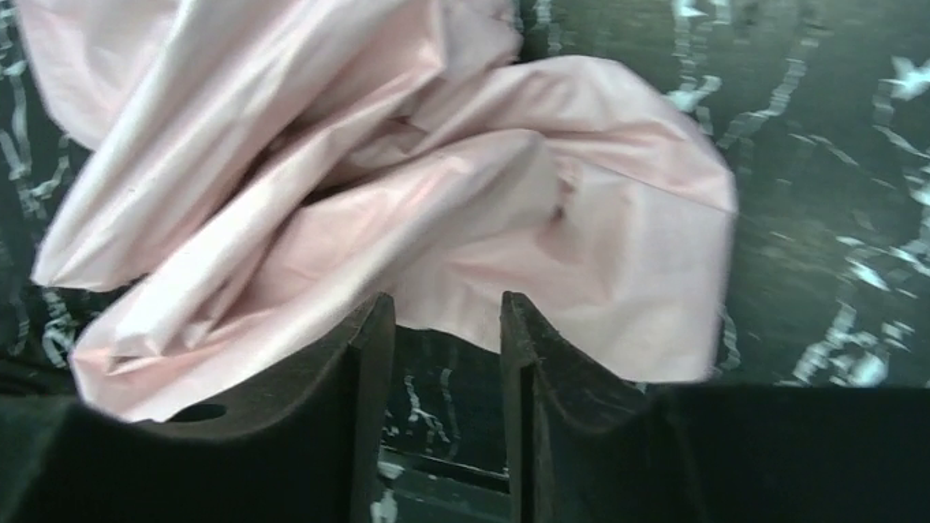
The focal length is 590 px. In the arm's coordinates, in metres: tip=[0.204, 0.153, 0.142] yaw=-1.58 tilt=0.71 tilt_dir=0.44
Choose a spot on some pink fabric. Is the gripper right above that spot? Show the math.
Pink fabric: at (335, 161)
Spot straight below the gripper: (524, 236)
Error right in the image ≈ -0.047 m
Error up in the image ≈ 0.032 m
Image right, in the arm's axes = (cos(yaw), sin(yaw)) = (cos(-1.58), sin(-1.58)) = (-0.009, -1.000)
Image up, in the arm's axes = (-sin(yaw), cos(yaw)) = (1.000, -0.009)
Move = error right × image right + error up × image up = -0.047 × (-0.009, -1.000) + 0.032 × (1.000, -0.009) = (0.032, 0.047) m
New position = tip + move = (0.204, 0.153) + (0.032, 0.047) = (0.236, 0.200) m
Length of the move = √(0.032² + 0.047²) = 0.057 m
Lined up (within 0.02 m)? 0.057 ≥ 0.02, so no
